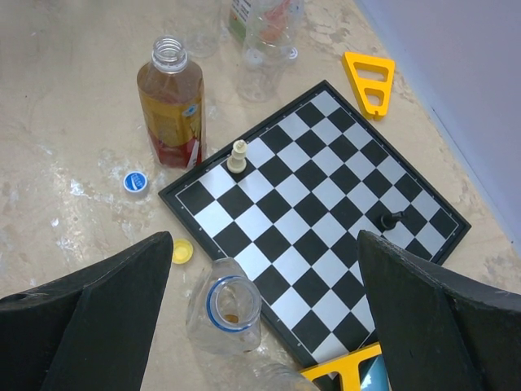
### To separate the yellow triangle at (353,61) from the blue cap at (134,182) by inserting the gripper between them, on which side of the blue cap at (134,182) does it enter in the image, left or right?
right

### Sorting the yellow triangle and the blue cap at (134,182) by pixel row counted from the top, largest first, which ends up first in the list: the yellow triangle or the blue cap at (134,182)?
the blue cap

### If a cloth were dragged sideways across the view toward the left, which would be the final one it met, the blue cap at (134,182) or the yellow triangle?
the blue cap

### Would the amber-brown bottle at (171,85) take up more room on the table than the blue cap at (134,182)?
yes

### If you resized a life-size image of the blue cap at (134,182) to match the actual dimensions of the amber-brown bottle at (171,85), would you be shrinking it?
no

